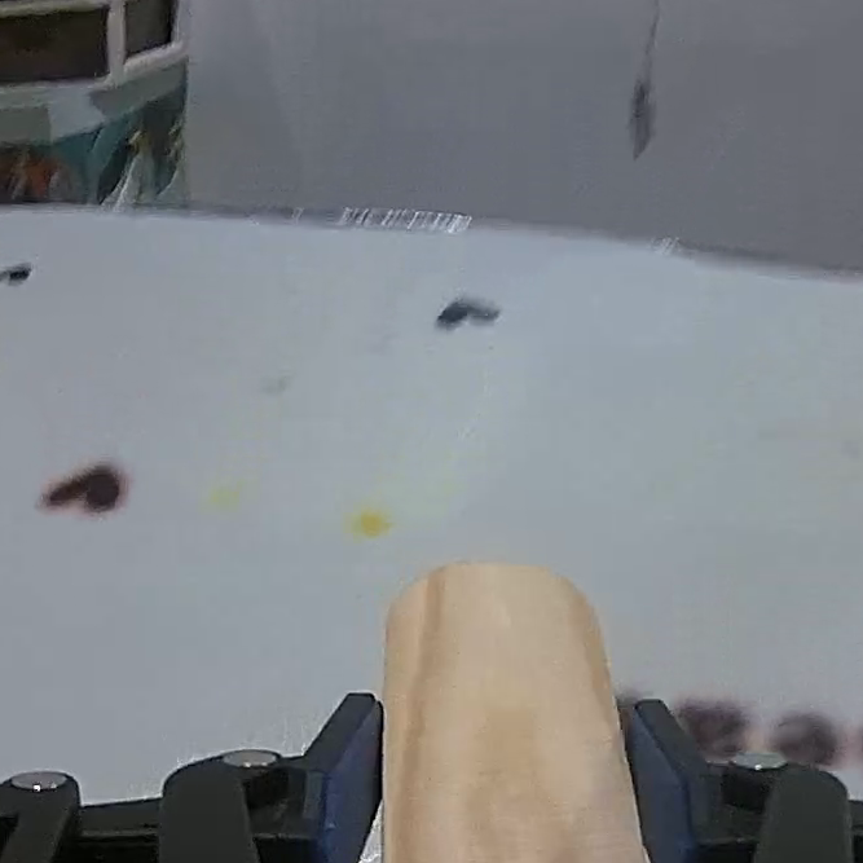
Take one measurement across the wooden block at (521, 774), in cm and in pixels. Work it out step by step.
Physical size ≈ 3.4 cm
Edges: (383, 774), (630, 774)
Size in pixels = 630 - 383 = 247 px
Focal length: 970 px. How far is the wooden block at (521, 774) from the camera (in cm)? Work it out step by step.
Depth = focal length * physical size / size in pixels = 970 * 3.4 / 247 = 13.4 cm
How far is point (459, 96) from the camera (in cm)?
105.9
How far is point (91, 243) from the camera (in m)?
0.506
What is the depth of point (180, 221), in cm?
53.5
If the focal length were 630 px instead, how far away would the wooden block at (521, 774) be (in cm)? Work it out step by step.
Depth = focal length * physical size / size in pixels = 630 * 3.4 / 247 = 8.7 cm
